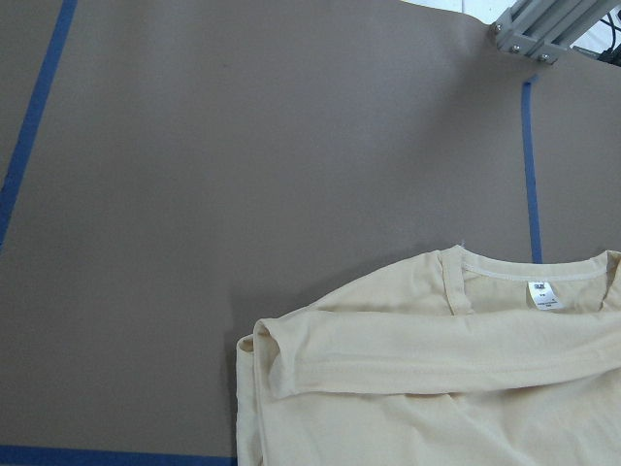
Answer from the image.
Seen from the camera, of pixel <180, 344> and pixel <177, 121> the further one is pixel <177, 121>.
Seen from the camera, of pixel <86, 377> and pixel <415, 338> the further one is pixel <415, 338>.
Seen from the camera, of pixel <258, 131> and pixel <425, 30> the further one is pixel <425, 30>.
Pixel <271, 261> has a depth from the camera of 31.9 centimeters.
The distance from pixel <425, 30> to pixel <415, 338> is 28.4 centimeters.
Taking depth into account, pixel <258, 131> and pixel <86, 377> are 20.4 centimeters apart.
